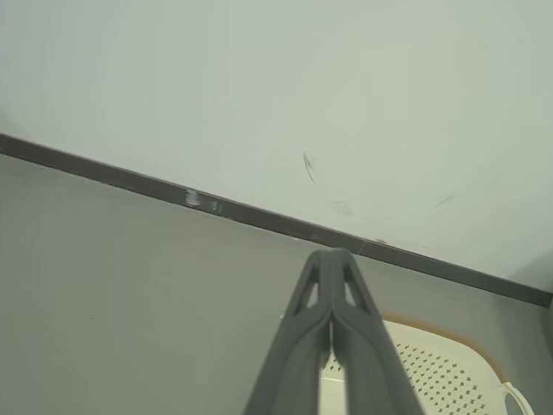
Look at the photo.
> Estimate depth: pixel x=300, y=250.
I'd estimate 27.6 inches.
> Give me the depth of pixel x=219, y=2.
Close to 19.2 inches.
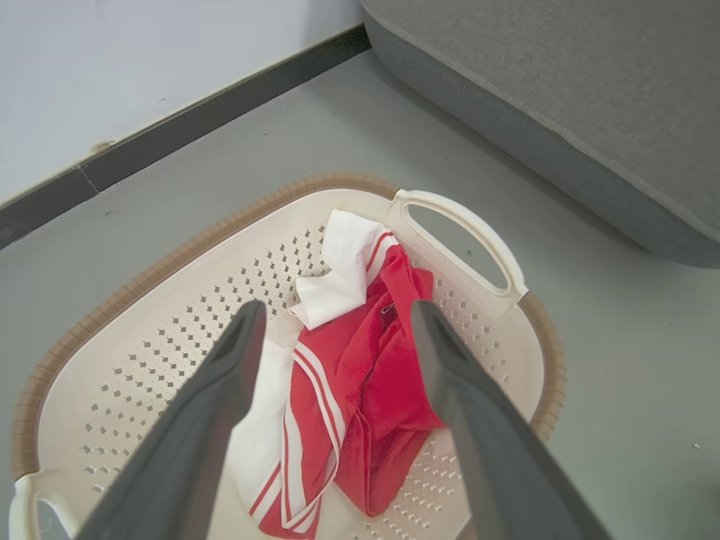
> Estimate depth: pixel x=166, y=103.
I'd estimate 16.6 inches.
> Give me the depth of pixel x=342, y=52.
Close to 22.5 inches.
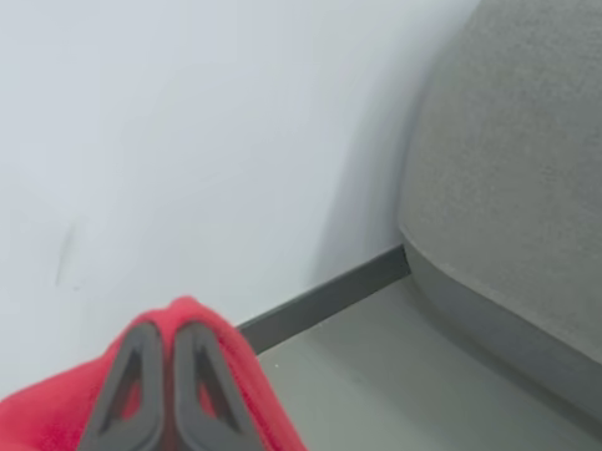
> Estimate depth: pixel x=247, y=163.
I'd estimate 17.5 inches.
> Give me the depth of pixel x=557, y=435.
Close to 20.5 inches.
